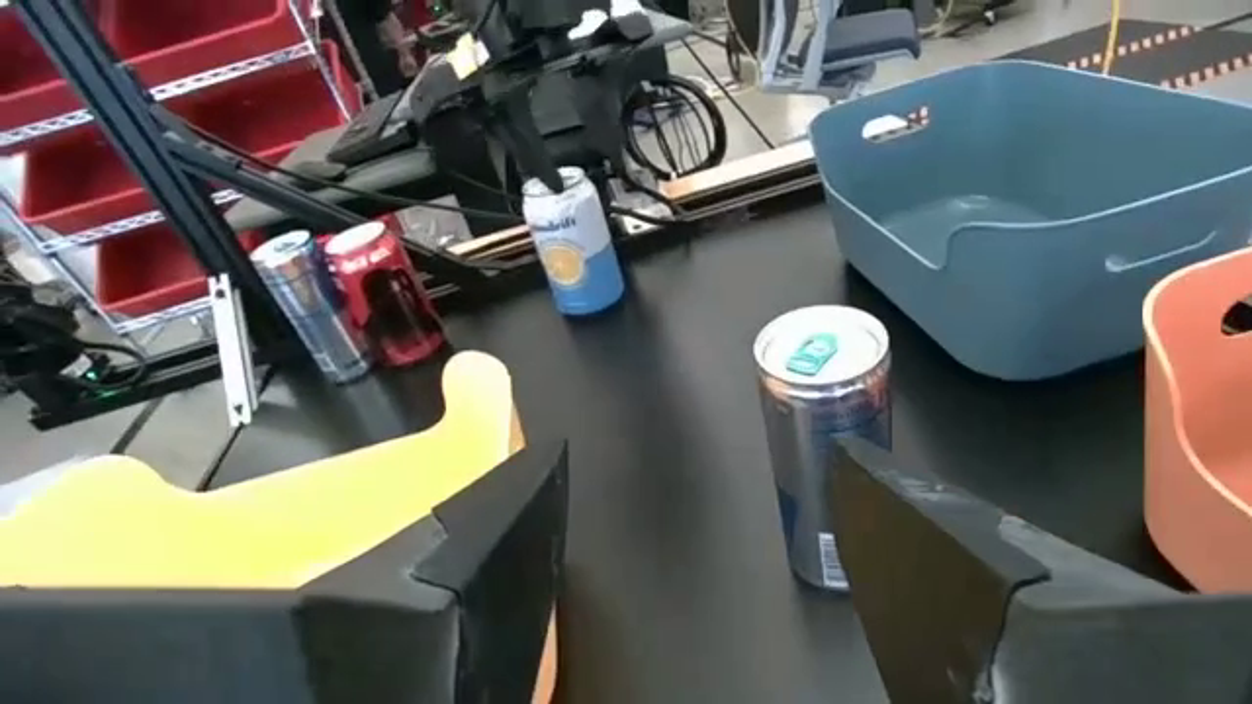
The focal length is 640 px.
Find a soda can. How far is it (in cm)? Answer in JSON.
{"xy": [824, 345], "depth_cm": 25.8}
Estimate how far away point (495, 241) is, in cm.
76.9
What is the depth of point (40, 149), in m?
2.138
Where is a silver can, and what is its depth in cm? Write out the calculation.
Pixel: (288, 261)
Opposite edges: (276, 237), (355, 379)
Span in pixels = √((355 - 276)² + (379 - 237)²) = 162 px
True span ≈ 14.2 cm
Depth = focal length · true span / span in pixels = 640 · 14.2 / 162 = 56.1 cm
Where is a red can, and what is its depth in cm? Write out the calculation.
Pixel: (384, 294)
Opposite edges: (351, 230), (414, 360)
Span in pixels = √((414 - 351)² + (360 - 230)²) = 144 px
True span ≈ 12.8 cm
Depth = focal length · true span / span in pixels = 640 · 12.8 / 144 = 56.9 cm
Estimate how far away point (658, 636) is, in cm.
31.8
